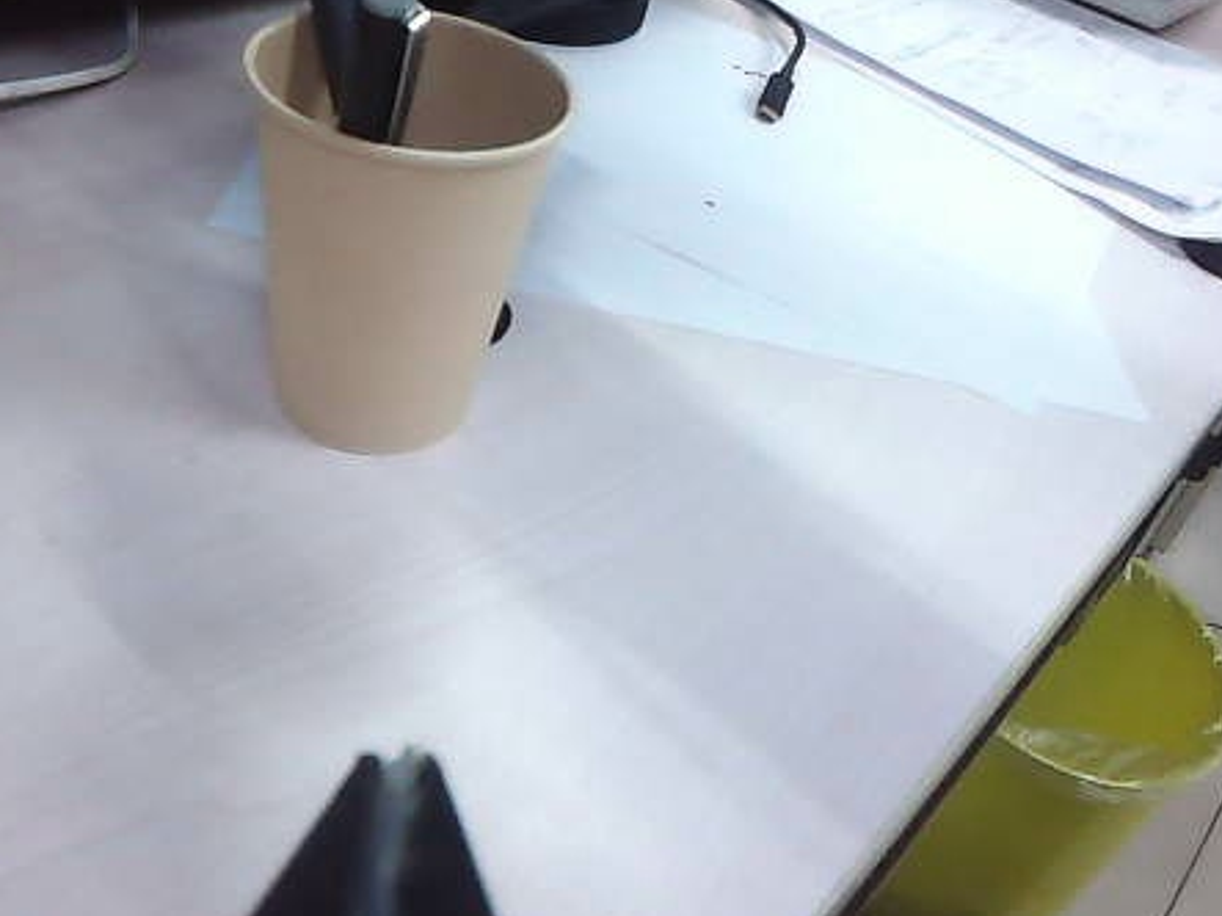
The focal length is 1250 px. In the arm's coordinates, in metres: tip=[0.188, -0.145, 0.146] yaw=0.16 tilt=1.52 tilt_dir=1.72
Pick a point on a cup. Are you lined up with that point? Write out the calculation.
Cup: pixel (393, 255)
Spot straight below the gripper: below the image
Gap right in the image ≈ -0.013 m
Gap up in the image ≈ 0.177 m
Image right, in the arm's axes = (cos(yaw), sin(yaw)) = (cos(0.16), sin(0.16)) = (0.987, 0.159)
Image up, in the arm's axes = (-sin(yaw), cos(yaw)) = (-0.159, 0.987)
Move = gap right * image right + gap up * image up = -0.013 * (0.987, 0.159) + 0.177 * (-0.159, 0.987) = (-0.041, 0.173) m
New position = tip + move = (0.188, -0.145) + (-0.041, 0.173) = (0.147, 0.028) m
Length of the move = sqrt((-0.041)^2 + 0.173^2) = 0.178 m
Lined up (within 0.02 m)? 0.178 >= 0.02, so no
